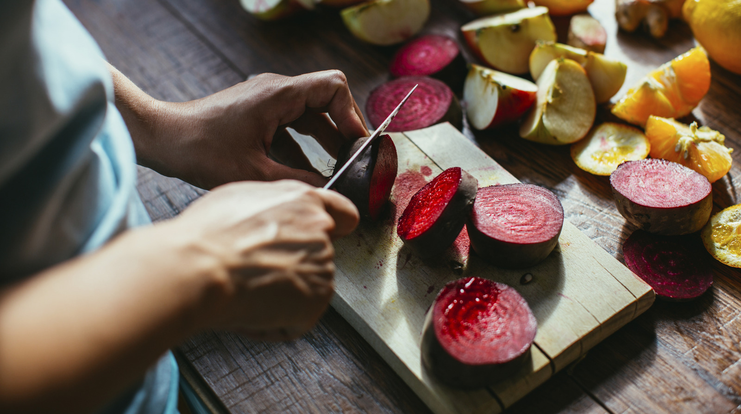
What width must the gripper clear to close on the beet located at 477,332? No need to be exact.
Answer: 63 mm
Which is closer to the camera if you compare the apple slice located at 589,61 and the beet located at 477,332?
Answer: The beet
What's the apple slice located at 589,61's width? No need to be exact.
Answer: 37 mm
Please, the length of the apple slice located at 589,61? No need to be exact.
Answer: 75 mm
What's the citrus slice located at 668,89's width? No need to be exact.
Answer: 40 mm
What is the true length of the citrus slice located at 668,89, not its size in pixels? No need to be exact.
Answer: 79 mm
